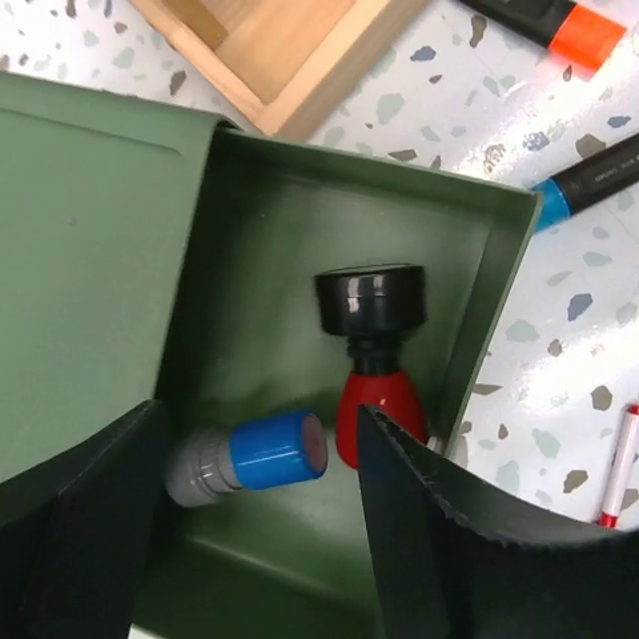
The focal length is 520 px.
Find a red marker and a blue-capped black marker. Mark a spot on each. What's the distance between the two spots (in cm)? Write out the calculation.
Red marker: pixel (634, 418), depth ~ 31.8 cm
Blue-capped black marker: pixel (622, 165), depth ~ 30.0 cm
Gap in the image plane ~ 15.2 cm
Depth gap = 31.8 - 30.0 = 1.8 cm
Distance = sqrt(gap in the image plane**2 + depth gap**2) = sqrt(15.2**2 + 1.8**2) = 15.3 cm
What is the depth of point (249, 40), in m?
0.363
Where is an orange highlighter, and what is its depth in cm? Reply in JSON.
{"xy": [569, 29], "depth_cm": 30.0}
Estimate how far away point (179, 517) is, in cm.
24.5
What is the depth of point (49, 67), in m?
0.417
